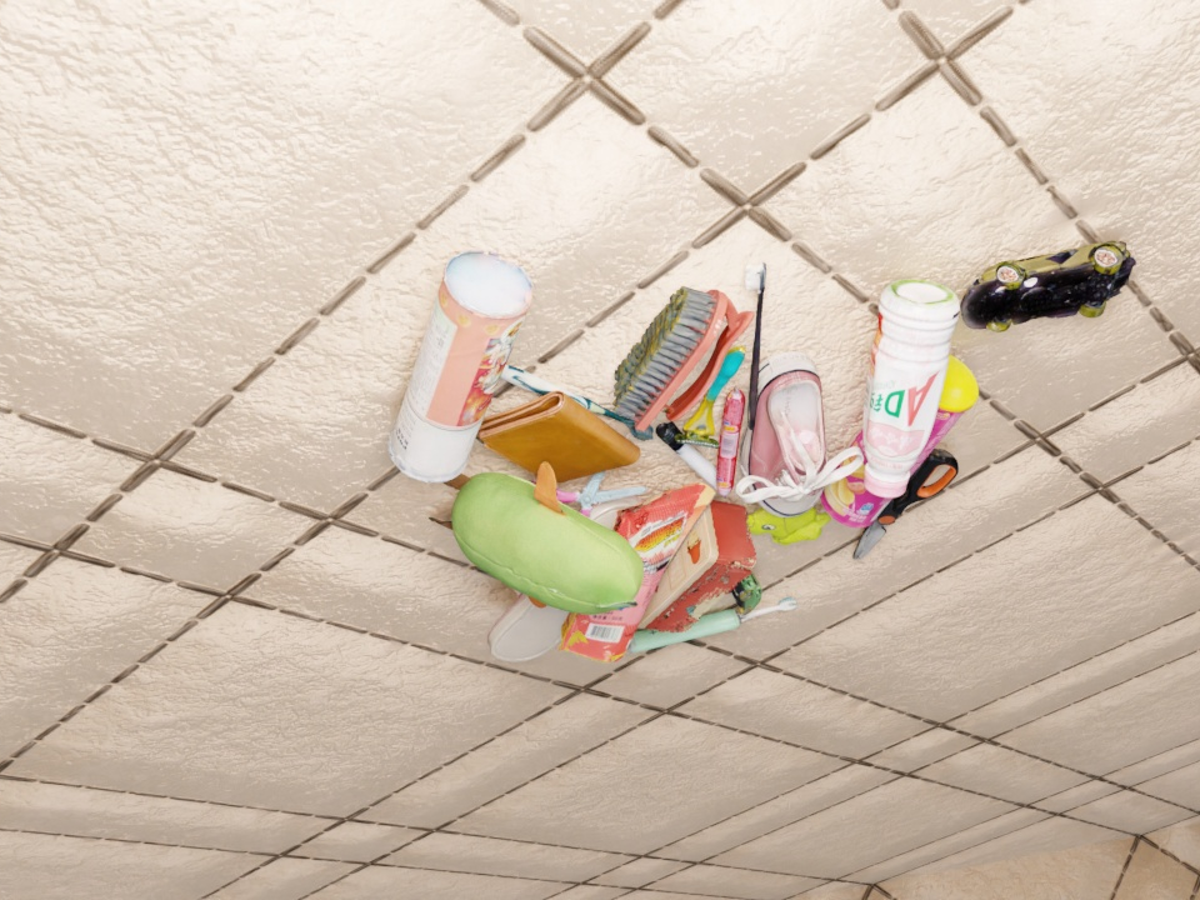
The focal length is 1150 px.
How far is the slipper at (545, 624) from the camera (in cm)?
124.2
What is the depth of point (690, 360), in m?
0.939
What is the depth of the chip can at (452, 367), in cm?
92.5
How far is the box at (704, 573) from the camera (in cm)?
125.7
